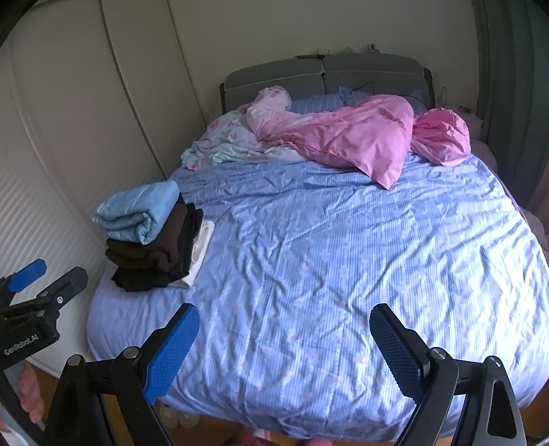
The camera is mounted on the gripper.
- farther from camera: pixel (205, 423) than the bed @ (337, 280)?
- yes
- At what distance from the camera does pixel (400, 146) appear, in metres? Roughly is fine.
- 0.71 m
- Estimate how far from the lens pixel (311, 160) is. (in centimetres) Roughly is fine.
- 86 cm
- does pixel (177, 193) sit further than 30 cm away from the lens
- yes
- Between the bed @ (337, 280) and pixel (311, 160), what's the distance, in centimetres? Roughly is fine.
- 52 cm
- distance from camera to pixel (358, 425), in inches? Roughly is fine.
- 12 in
